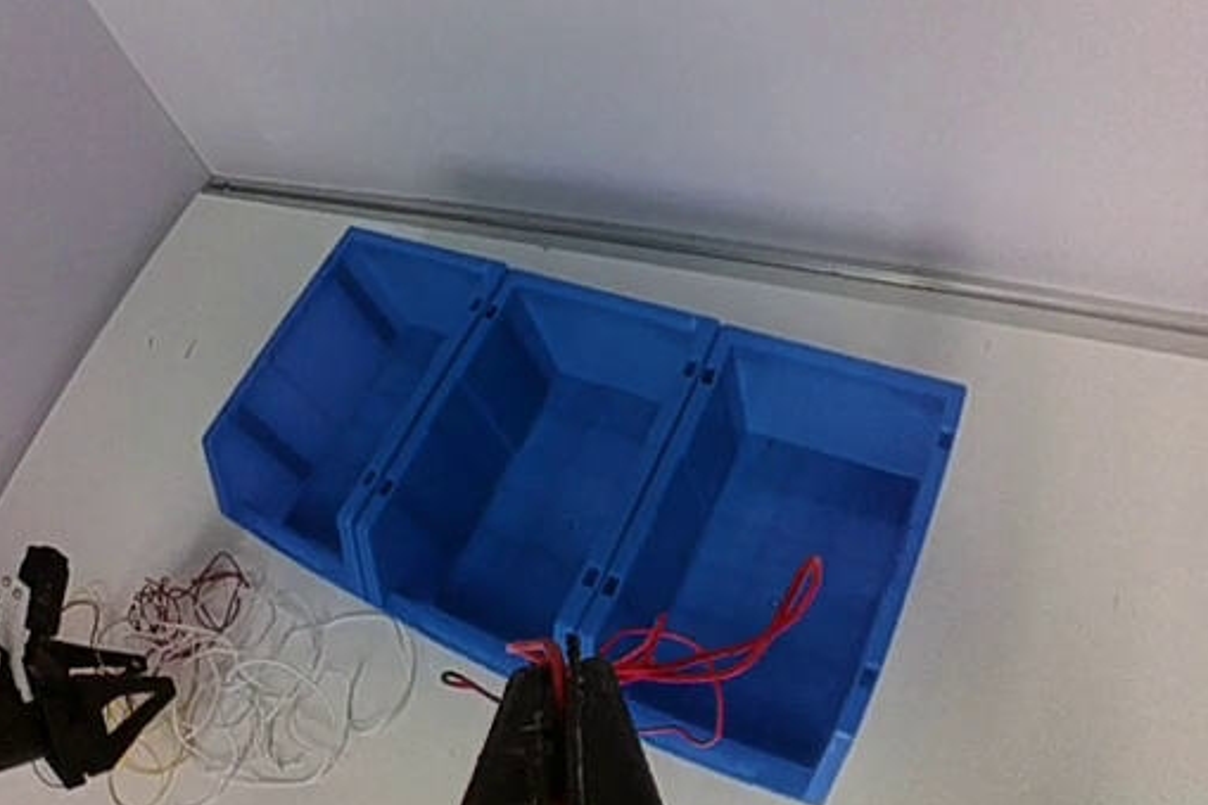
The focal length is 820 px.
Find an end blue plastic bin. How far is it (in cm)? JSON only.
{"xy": [321, 414], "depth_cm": 62.3}
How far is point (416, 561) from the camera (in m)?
0.511
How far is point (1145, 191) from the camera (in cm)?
46.2
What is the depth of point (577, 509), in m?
0.553
